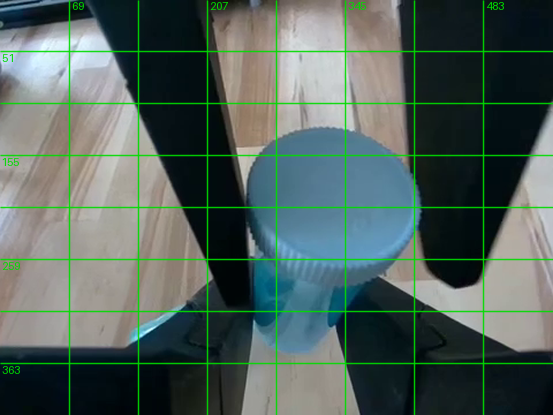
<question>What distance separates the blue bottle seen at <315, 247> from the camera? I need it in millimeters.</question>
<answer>~59 mm</answer>
